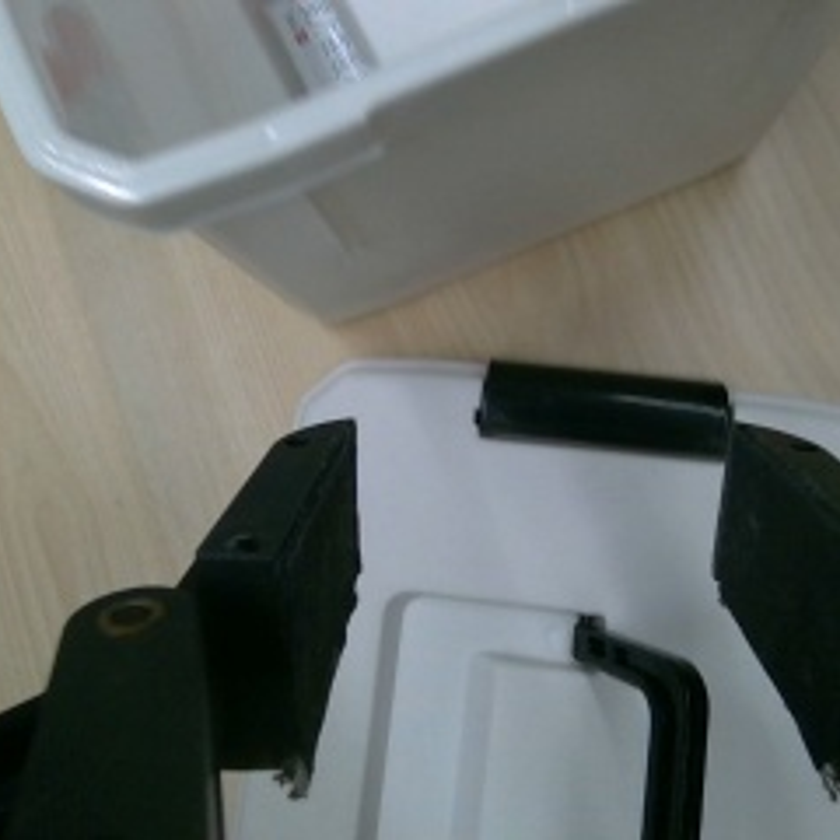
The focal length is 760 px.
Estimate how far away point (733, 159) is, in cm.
23.6
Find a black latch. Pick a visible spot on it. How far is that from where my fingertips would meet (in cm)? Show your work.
Where the fingertips would meet: at (524, 464), depth: about 11.2 cm
Black latch: at (607, 407), depth: about 20.7 cm
Forward = object depth - fingertip depth = 20.7 - 11.2 = 9.5 cm
Right of the fingertips: about 3.0 cm
Down from the fingertips: about -1.0 cm
Total distance = sqrt(forward^2 + right^2 + down^2) = sqrt(9.5^2 + 3.0^2 + (-1.0)^2) = 10.0 cm
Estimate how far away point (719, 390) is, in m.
0.211
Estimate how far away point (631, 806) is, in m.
0.220
